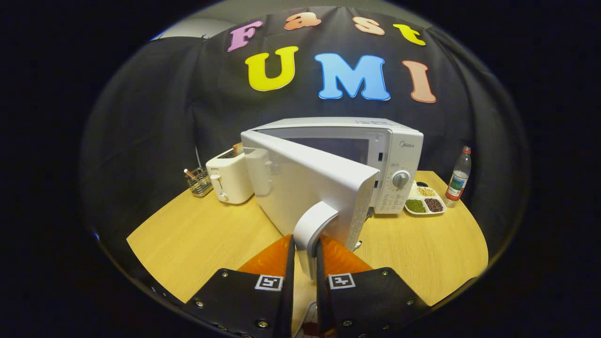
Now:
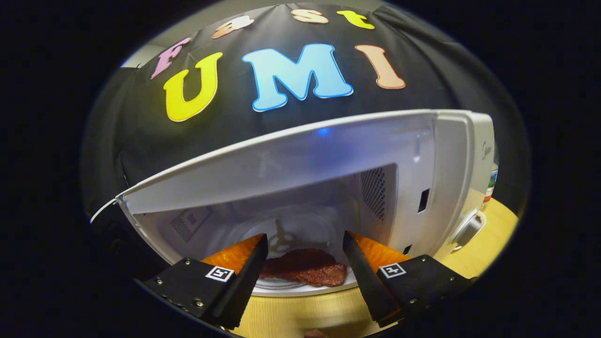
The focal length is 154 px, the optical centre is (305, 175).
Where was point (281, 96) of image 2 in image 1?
[338, 91]
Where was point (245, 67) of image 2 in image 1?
[315, 64]
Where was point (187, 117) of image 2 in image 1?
[268, 89]
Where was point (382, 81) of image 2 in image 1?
[416, 94]
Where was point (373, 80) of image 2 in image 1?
[409, 93]
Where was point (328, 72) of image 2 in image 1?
[375, 80]
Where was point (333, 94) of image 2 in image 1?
[375, 98]
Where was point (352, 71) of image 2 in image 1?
[393, 82]
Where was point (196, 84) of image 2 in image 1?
[277, 67]
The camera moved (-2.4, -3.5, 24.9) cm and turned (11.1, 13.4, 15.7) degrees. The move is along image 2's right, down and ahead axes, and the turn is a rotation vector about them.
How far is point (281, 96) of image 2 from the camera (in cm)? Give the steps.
Same point in image 1: (338, 91)
Lens distortion: too large to triangulate
Depth by eye ≈ 41.3 cm
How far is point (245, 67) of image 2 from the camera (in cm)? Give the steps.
Same point in image 1: (315, 64)
Lens distortion: too large to triangulate
Depth by eye ≈ 36.5 cm
